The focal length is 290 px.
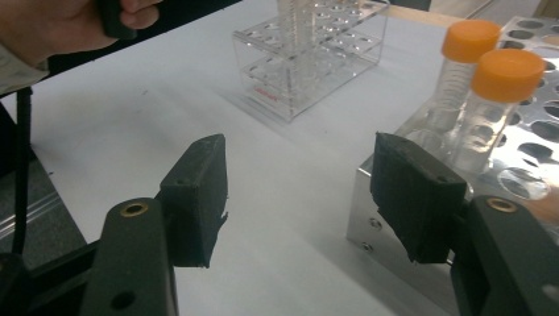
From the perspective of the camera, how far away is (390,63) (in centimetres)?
35.3

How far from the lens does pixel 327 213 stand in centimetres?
21.5

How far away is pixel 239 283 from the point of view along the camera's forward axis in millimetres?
185

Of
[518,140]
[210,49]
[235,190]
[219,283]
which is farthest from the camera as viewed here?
[210,49]

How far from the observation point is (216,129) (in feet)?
0.972

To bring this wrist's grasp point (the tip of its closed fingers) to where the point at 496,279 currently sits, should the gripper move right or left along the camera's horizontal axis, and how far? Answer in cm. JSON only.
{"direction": "right", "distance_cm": 3.4}

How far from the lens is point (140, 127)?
310 mm

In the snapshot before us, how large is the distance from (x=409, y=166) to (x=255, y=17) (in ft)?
1.613

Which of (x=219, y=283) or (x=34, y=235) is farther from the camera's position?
(x=34, y=235)

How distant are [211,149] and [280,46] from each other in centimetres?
19.4

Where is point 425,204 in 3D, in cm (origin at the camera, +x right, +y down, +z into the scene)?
(4.0, 1.2, 7.7)

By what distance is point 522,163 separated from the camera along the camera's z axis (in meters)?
0.139

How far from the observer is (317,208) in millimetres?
219

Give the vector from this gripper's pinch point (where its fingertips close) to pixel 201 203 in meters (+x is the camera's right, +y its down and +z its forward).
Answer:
(-0.030, 0.004, -0.036)

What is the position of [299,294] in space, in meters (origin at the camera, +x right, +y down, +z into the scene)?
(0.013, 0.084, 0.177)

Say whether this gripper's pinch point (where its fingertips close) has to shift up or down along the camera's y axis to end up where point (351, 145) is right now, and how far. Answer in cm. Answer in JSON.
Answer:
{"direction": "up", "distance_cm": 2.0}

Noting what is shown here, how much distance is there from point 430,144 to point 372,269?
8.7cm

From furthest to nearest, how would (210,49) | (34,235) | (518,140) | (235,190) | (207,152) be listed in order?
(34,235), (210,49), (235,190), (518,140), (207,152)

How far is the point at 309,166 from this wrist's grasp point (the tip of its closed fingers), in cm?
13.8

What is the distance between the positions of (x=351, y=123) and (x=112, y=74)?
0.335 meters

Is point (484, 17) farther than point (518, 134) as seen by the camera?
Yes

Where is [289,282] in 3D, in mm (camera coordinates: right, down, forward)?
(7, 79, 183)

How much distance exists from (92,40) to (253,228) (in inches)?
8.32

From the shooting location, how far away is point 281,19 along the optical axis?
0.776 feet

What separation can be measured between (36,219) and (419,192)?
1.415 meters

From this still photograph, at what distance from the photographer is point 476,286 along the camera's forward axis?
0.221 feet

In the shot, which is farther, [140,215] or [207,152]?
[207,152]
